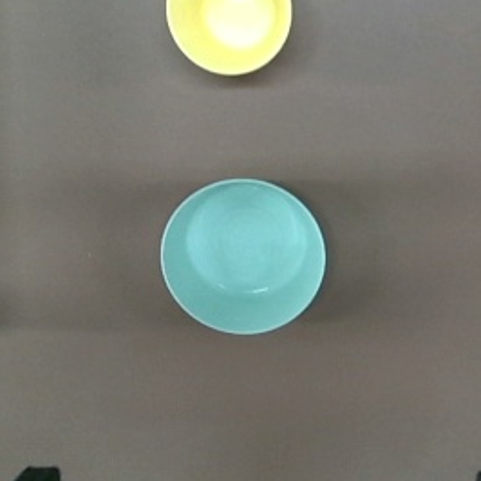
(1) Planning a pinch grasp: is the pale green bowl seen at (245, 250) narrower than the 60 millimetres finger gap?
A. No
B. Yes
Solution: A.
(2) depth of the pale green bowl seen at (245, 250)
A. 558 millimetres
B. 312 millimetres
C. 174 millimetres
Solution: A.
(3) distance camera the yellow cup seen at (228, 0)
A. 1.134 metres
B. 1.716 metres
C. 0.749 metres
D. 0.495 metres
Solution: D.
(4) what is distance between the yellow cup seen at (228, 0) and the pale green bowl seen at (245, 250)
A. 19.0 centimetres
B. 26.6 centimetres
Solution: A.
